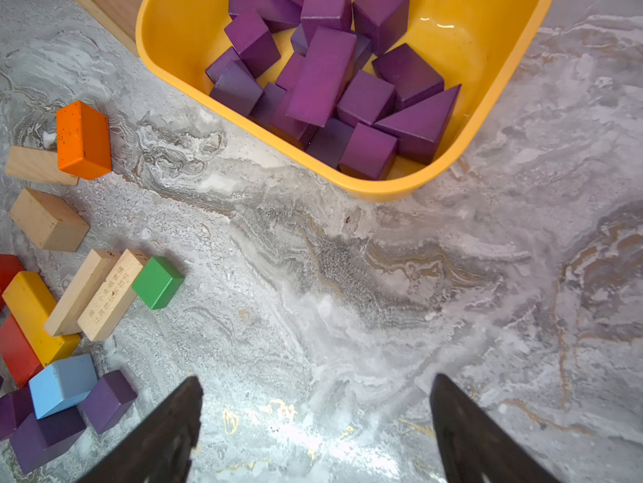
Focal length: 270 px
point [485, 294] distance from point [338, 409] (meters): 0.123
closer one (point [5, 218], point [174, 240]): point [174, 240]
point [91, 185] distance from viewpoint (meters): 0.265
